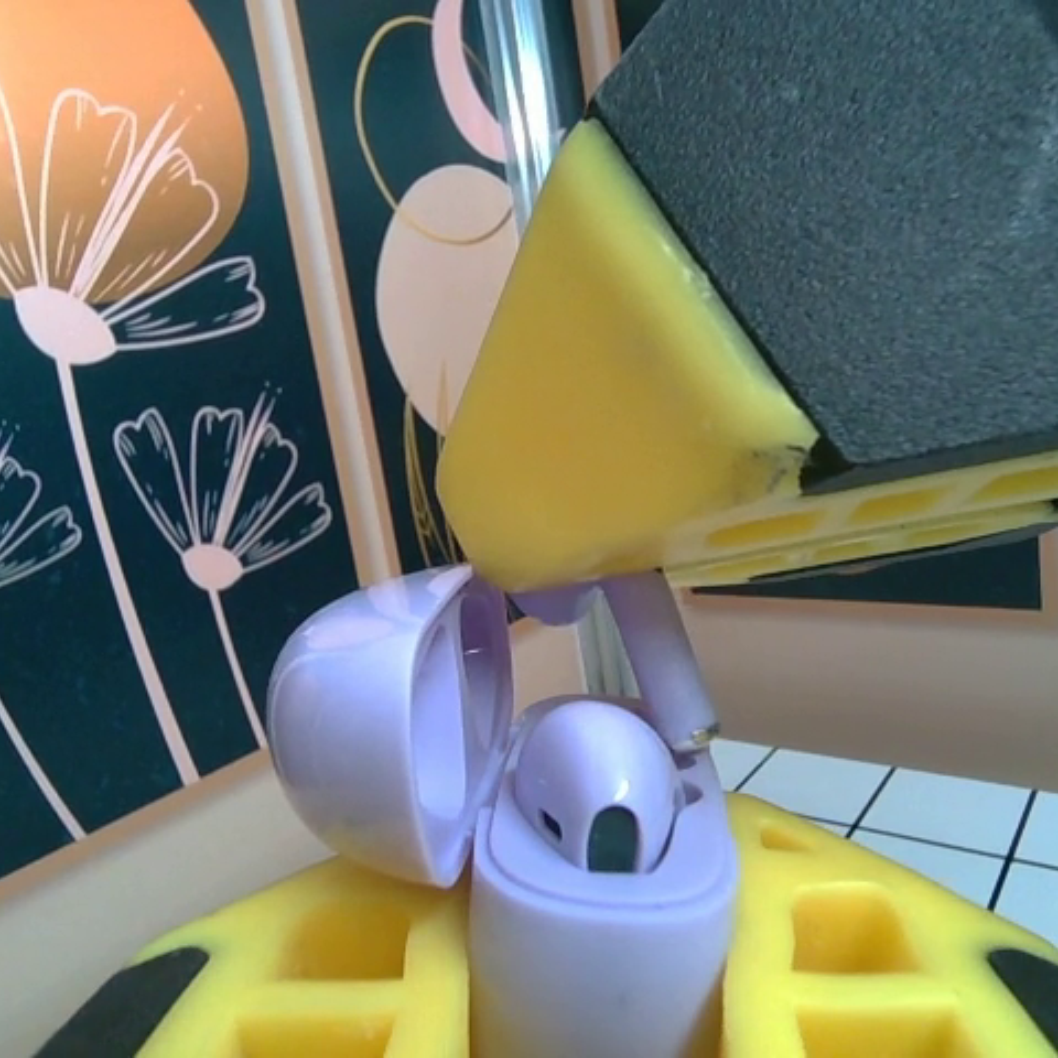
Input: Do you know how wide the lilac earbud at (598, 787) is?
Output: 13 mm
